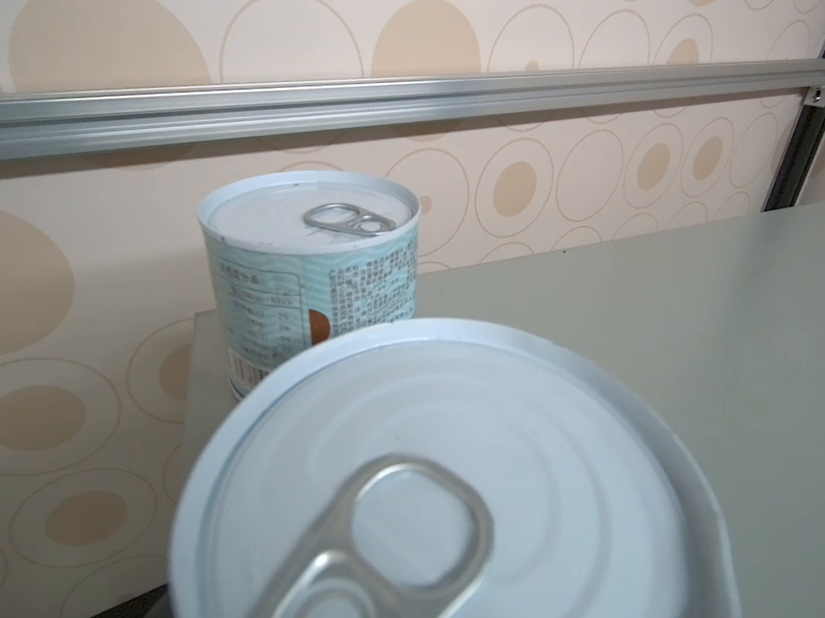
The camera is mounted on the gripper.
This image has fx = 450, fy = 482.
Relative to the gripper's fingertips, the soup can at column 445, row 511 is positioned 0.1 in right, 1.3 in up and 0.8 in back.
